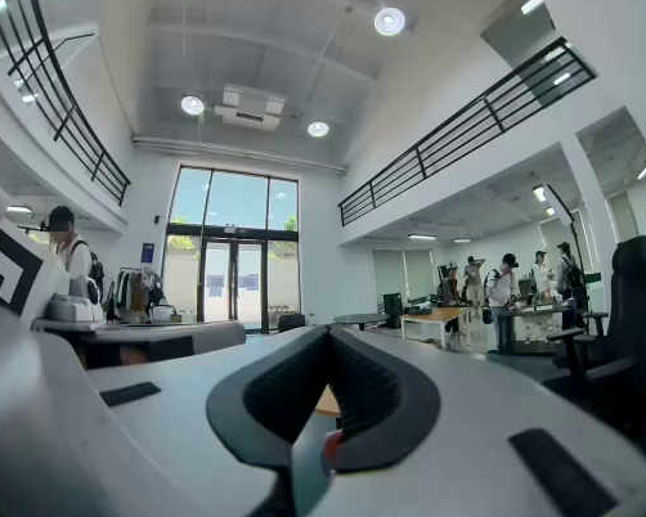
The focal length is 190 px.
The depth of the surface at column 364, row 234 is 4.270 meters.
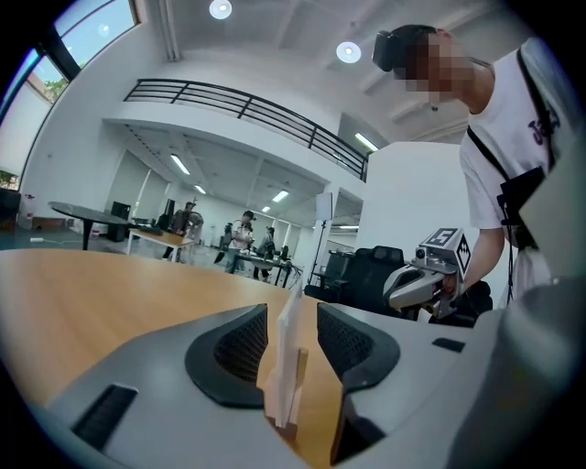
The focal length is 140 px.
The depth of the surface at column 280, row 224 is 5.616 meters.
